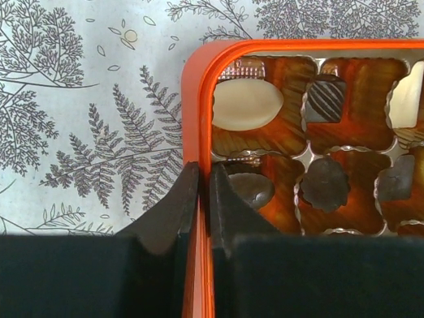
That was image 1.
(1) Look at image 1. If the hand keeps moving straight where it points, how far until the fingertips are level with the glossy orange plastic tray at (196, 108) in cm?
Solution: Around 0.7 centimeters
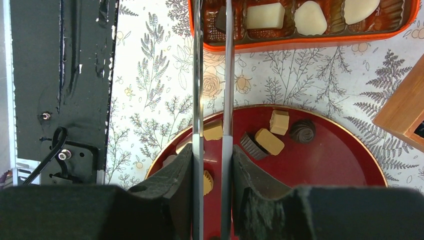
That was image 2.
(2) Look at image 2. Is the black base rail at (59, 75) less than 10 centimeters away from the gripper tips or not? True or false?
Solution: False
